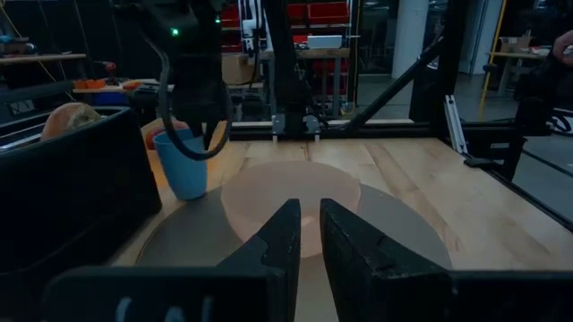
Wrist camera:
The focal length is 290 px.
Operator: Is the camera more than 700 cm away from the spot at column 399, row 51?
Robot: nope
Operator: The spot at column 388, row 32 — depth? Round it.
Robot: ~464 cm
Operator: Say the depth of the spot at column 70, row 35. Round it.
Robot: ~353 cm
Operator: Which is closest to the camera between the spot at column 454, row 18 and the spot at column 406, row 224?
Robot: the spot at column 406, row 224
